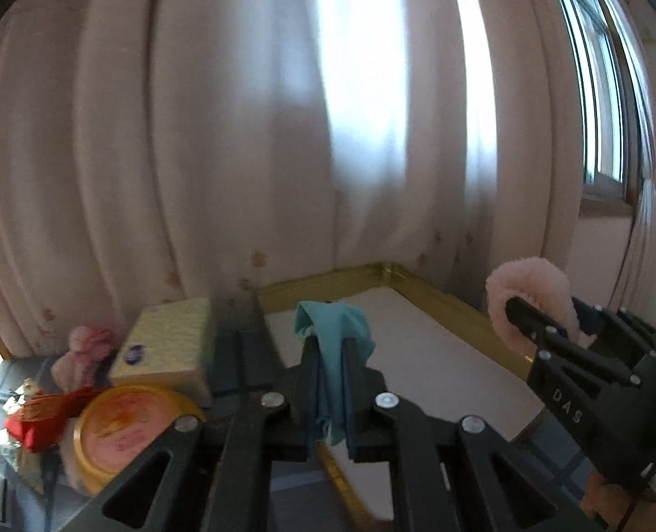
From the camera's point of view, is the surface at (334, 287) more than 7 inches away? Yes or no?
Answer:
yes
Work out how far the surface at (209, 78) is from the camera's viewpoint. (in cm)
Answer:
approximately 21.1 centimeters
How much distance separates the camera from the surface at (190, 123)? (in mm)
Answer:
approximately 227 millimeters
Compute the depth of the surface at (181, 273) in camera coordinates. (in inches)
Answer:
approximately 11.5 inches
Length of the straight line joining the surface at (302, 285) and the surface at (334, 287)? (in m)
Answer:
approximately 0.047 meters
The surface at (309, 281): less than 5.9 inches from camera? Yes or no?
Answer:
no
